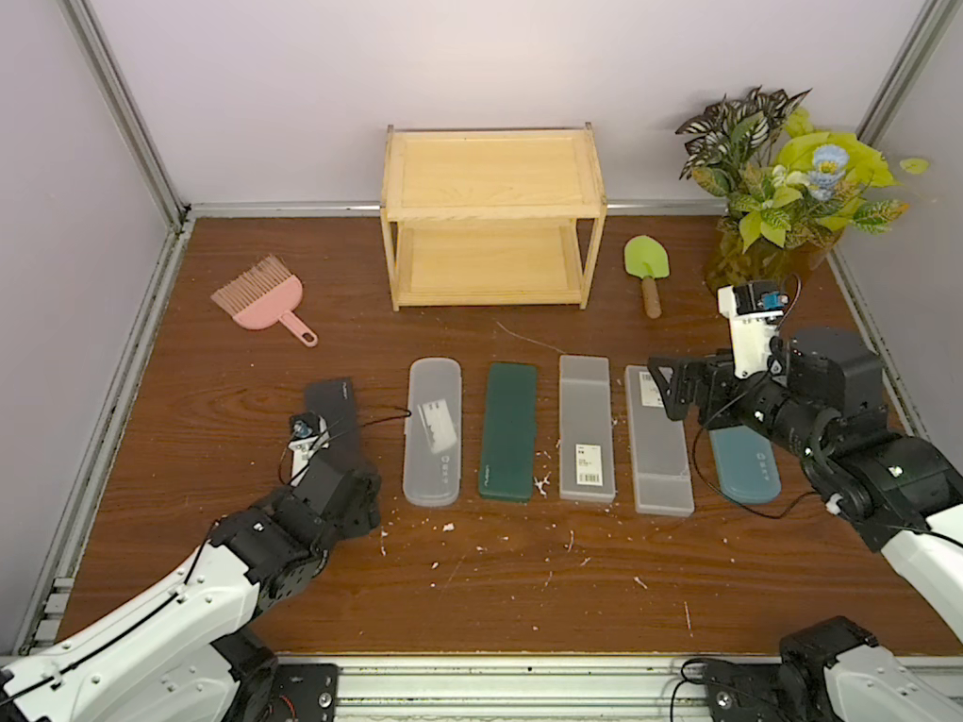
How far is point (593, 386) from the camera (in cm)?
98.6
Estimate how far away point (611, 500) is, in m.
0.888
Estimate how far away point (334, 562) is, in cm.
85.5
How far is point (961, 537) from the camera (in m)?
0.478
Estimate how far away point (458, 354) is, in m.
1.039
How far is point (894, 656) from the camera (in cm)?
62.9
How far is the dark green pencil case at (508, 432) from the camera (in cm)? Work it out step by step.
Real size ≈ 19.9 cm
Opposite edges: (506, 502), (510, 363)
Apparent size = √((510 - 506)² + (502 - 363)²) = 139 px
Focal length ≈ 680 px
Distance = focal length · real size / apparent size = 680 · 19.9 / 139 = 97.4 cm
